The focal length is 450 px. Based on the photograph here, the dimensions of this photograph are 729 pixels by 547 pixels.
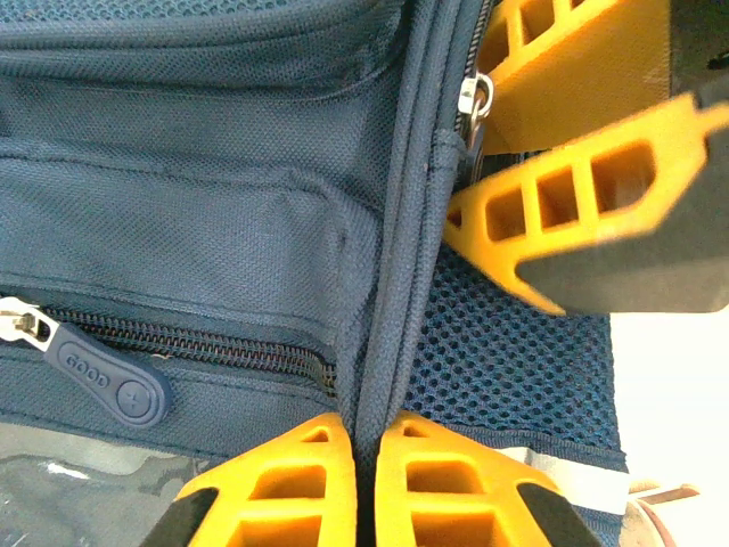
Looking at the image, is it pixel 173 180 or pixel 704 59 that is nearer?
pixel 704 59

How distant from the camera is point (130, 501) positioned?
0.440ft

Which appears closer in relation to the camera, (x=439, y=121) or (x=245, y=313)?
(x=439, y=121)

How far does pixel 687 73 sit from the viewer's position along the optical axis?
0.074 m

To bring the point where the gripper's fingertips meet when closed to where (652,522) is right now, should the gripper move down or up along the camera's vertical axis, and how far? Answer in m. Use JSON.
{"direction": "down", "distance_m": 0.056}

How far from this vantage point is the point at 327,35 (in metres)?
0.094

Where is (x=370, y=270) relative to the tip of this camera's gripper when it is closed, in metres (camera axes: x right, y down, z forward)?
(0.000, -0.035, 0.000)

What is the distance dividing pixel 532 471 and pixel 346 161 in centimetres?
7.6

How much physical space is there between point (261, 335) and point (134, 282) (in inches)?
1.48

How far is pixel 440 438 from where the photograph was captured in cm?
7.7

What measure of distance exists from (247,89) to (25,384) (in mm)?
103

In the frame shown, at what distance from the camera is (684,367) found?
7.02 inches

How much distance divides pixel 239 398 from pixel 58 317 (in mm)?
56

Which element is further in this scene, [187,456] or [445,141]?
[187,456]

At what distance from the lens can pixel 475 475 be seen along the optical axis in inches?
2.62

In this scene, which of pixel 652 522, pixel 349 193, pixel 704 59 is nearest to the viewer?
pixel 704 59

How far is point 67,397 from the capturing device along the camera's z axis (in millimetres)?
124

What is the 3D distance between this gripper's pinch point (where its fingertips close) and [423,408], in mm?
16

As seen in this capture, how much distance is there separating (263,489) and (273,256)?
0.193ft

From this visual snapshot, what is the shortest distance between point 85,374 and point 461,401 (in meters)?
0.096

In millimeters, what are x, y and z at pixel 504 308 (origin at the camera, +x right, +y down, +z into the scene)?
(37, 9, 114)

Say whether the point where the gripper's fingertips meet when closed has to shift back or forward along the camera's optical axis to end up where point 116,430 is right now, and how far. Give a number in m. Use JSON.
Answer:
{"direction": "forward", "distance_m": 0.030}

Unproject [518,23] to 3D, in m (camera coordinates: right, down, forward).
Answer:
(0.029, -0.046, 0.081)

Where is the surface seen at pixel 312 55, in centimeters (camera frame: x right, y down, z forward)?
(-1.1, -4.8, 9.8)

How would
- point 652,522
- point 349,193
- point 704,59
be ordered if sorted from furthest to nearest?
point 652,522 → point 349,193 → point 704,59

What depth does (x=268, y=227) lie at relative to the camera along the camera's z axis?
0.113m

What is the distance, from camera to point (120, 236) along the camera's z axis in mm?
119
